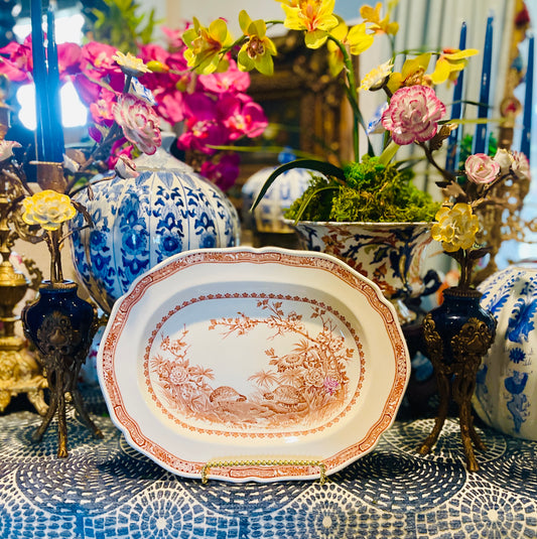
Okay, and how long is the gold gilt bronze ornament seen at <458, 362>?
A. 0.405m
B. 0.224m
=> B
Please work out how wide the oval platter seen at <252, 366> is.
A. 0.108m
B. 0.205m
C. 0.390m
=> C
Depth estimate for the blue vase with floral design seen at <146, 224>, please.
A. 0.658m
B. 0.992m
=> B
